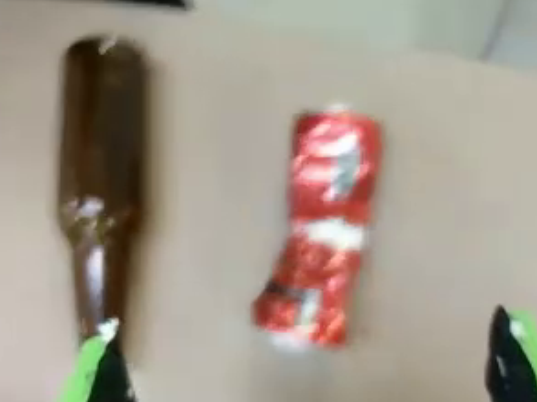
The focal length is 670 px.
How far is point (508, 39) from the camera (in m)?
1.309
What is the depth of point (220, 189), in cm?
39.5
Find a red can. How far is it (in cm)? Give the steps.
Location: (318, 225)
Endpoints: (290, 221), (368, 238)
Apparent size = sqrt((368 - 290)^2 + (238 - 221)^2) = 80 px
True size ≈ 4.3 cm
Depth = focal length * true size / apparent size = 670 * 4.3 / 80 = 36.0 cm
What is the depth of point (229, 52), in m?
0.415
